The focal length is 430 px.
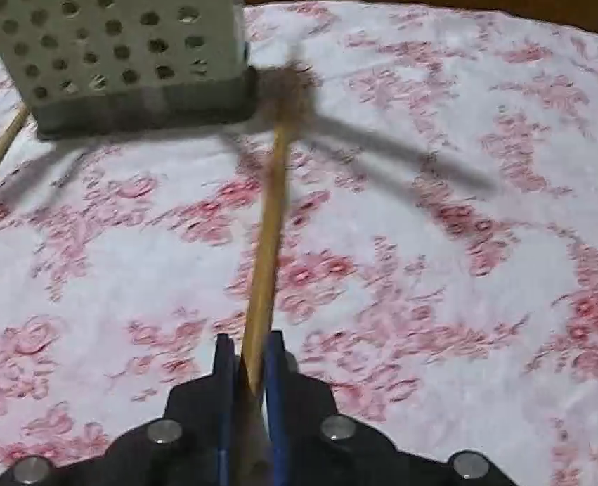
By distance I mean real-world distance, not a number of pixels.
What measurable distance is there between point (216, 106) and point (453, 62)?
153 millimetres

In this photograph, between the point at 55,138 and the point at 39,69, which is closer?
the point at 39,69

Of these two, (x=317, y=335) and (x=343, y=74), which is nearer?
(x=317, y=335)

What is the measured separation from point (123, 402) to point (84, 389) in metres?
0.015

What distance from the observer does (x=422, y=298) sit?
0.142 metres

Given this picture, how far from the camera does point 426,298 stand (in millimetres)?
142

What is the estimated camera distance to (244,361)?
0.417 feet

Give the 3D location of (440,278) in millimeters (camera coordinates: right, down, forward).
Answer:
(50, 12, 147)

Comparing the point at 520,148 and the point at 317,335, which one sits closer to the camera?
the point at 317,335

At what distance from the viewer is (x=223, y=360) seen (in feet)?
0.344

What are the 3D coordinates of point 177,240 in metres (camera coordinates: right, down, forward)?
(-0.047, -0.001, 0.161)

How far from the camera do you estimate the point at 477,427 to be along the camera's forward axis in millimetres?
113

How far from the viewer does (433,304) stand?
14.1 centimetres

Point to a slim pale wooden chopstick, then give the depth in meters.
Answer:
(268, 233), 0.161 meters

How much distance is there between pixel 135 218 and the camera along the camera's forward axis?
6.70 inches

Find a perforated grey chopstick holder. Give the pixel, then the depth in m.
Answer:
(105, 8), 0.156 m

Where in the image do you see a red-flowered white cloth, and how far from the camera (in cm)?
[497, 233], 15.9 cm

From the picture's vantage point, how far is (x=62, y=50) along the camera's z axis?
6.76 inches

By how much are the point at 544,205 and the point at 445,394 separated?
0.328ft

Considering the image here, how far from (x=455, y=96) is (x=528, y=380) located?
0.160 m
